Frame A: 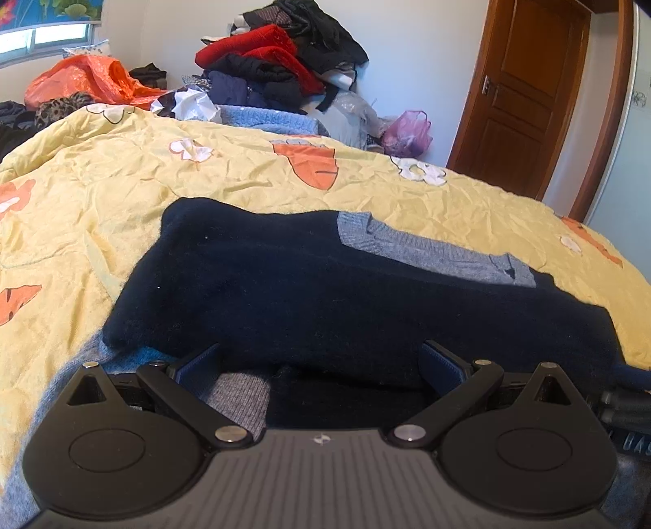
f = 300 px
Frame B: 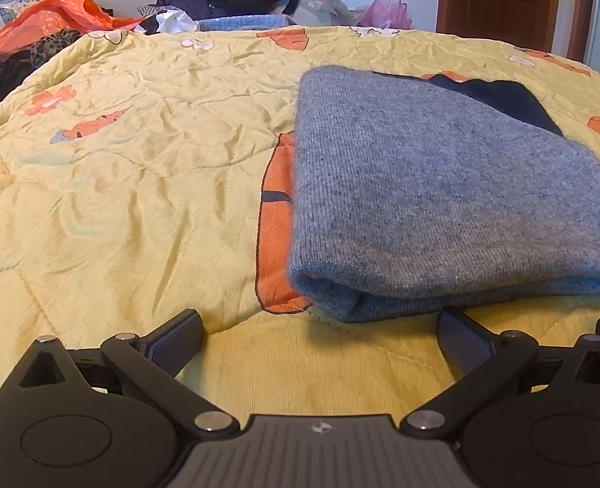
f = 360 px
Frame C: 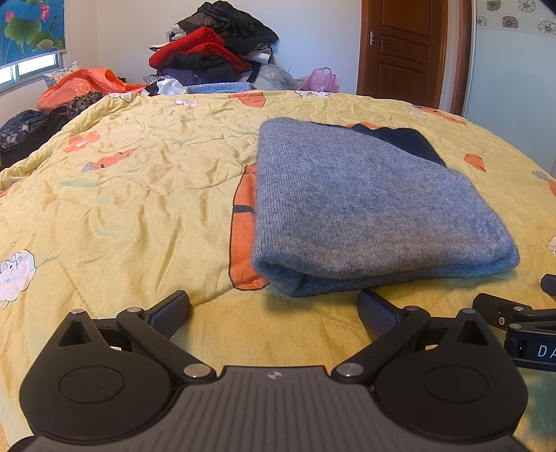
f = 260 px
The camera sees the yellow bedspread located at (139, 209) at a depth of 0.221 m.
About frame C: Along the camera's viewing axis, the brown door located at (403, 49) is 1.772 m out.
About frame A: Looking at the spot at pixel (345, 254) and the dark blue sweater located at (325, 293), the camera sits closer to the dark blue sweater located at (325, 293).
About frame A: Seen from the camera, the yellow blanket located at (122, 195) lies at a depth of 0.244 m.
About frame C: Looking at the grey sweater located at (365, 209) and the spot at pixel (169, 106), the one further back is the spot at pixel (169, 106).
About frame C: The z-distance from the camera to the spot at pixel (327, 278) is 0.150 m.
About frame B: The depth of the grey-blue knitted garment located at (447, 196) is 0.172 m.
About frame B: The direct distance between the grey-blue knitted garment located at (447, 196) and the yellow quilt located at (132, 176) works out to 0.211 m.
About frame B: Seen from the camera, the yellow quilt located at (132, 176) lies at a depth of 0.243 m.
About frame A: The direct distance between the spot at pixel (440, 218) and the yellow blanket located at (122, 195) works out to 0.346 m.
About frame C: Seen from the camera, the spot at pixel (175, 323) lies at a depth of 0.123 m.
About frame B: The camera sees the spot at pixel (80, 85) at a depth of 0.454 m.
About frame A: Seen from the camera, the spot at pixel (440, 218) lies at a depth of 0.336 m.
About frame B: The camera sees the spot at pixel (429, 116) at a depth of 0.206 m.
